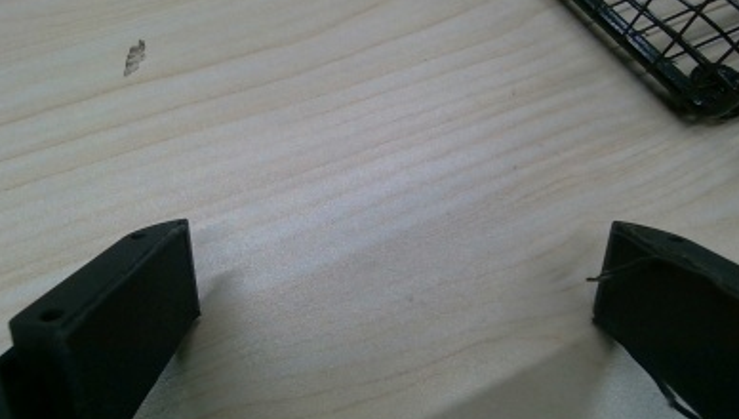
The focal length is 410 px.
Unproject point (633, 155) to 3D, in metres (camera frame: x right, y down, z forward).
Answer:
(0.073, -0.015, 0.116)

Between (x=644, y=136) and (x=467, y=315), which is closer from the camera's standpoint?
(x=467, y=315)

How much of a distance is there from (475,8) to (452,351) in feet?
0.377

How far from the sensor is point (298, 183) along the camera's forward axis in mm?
111

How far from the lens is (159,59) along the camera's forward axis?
0.131 m

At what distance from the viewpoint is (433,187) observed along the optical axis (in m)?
0.111

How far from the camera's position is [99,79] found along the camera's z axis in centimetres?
12.7

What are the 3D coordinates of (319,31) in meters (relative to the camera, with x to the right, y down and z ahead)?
(-0.017, -0.060, 0.138)

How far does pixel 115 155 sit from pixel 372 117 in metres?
0.074

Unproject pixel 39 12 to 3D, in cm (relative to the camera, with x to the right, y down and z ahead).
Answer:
(-11.7, -7.0, 14.1)

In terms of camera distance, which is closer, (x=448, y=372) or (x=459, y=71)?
(x=448, y=372)

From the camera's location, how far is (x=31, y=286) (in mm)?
97

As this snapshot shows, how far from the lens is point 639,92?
0.416ft

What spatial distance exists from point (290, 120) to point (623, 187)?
0.307ft

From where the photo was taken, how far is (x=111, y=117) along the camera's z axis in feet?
0.396

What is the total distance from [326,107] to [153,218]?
0.057m

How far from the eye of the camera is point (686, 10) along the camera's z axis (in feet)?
0.462

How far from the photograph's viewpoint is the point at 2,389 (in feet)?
0.155

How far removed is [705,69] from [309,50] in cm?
11.7

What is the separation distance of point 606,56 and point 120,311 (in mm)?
149

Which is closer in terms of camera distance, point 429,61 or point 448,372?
point 448,372
